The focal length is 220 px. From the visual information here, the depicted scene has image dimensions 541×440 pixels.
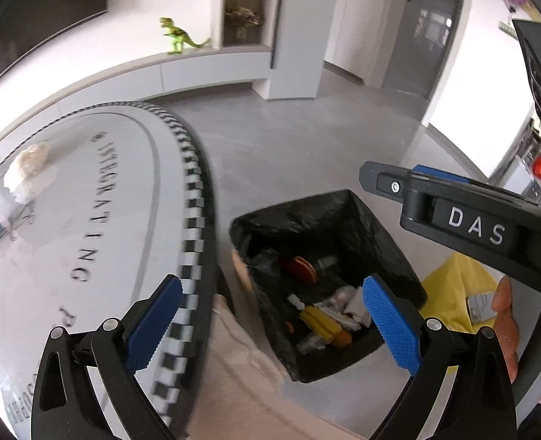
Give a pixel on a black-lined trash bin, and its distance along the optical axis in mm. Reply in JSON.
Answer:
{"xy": [388, 243], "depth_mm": 451}

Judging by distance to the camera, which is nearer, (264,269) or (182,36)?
(264,269)

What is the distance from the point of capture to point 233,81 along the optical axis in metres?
1.128

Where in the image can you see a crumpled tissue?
(30, 163)

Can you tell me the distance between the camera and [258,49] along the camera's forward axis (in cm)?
99.8

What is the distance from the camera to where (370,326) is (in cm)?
47.5

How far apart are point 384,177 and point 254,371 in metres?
0.212

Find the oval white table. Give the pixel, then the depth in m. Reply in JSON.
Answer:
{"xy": [102, 192], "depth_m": 0.207}

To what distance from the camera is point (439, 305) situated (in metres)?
0.353

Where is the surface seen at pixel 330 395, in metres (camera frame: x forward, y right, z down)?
(0.417, 0.150, 0.442)

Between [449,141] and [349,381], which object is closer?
[349,381]

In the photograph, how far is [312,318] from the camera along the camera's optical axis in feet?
1.606

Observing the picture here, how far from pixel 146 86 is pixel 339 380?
1.486 metres

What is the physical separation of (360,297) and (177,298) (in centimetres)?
51.9

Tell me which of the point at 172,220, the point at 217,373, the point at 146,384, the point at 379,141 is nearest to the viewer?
the point at 146,384

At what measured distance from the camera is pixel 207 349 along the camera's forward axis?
136 millimetres

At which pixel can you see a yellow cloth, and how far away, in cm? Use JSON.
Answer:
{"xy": [453, 290], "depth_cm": 33.6}

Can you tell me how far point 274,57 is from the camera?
1.074 meters

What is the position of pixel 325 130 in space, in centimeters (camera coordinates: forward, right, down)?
(114.3, 30.2, -49.3)

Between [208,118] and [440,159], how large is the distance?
5.036ft

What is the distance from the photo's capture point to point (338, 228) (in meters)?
0.543
